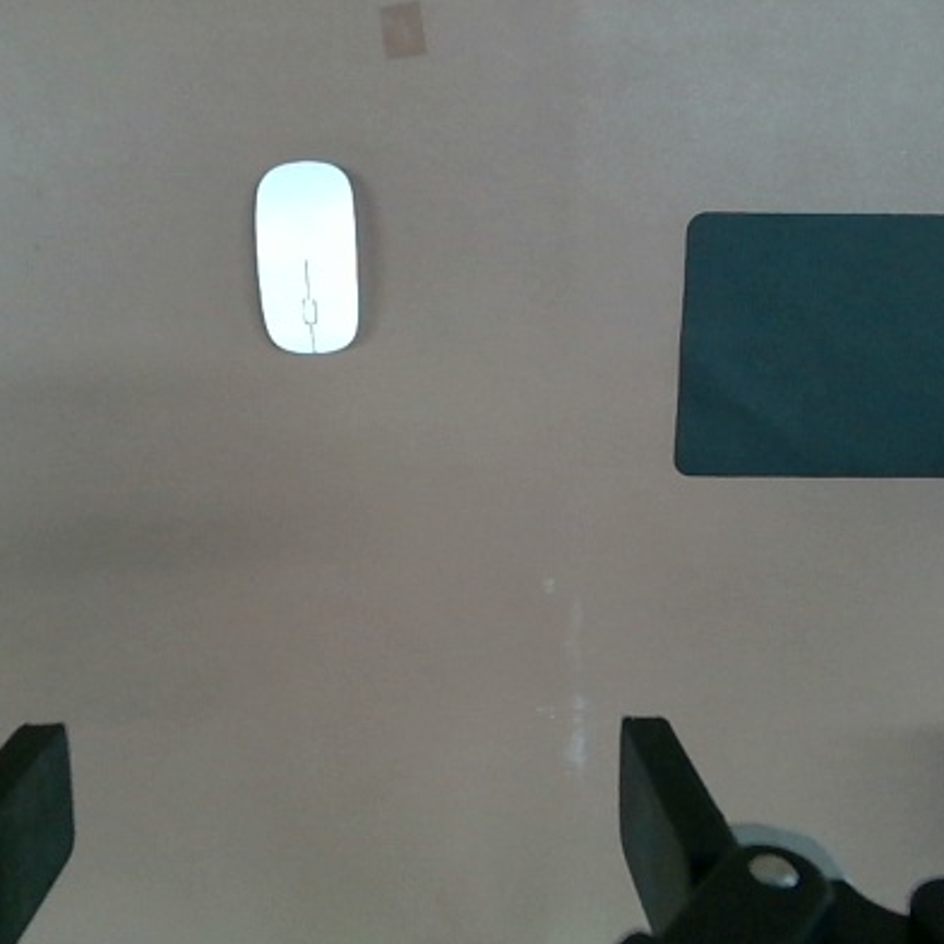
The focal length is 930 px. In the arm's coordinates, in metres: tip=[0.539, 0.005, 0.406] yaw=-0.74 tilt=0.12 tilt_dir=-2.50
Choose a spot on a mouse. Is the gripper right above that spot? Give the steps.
Mouse: pixel (308, 229)
Where the gripper would land: (407, 348)
Offset right in the picture ≈ -0.057 m
Offset up in the picture ≈ 0.073 m
Picture right, in the arm's axes = (cos(yaw), sin(yaw)) = (cos(-0.74), sin(-0.74)) = (0.738, -0.674)
Picture up, in the arm's axes = (-sin(yaw), cos(yaw)) = (0.674, 0.738)
Move = offset right × picture right + offset up × picture up = -0.057 × (0.738, -0.674) + 0.073 × (0.674, 0.738) = (0.007, 0.092) m
Goal = tip + move = (0.539, 0.005) + (0.007, 0.092) = (0.546, 0.097) m
Distance to move = √(0.007² + 0.092²) = 0.092 m
Lined up (within 0.02 m)? 0.092 ≥ 0.02, so no
